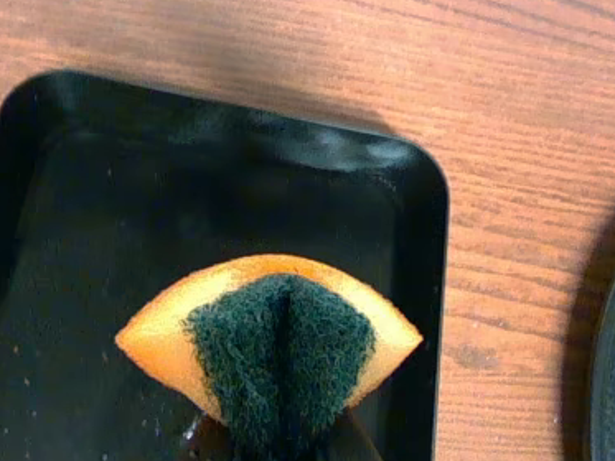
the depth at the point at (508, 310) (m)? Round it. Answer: The depth is 0.27 meters.
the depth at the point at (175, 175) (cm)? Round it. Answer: Approximately 25 centimeters.
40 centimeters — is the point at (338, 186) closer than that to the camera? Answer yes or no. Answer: yes
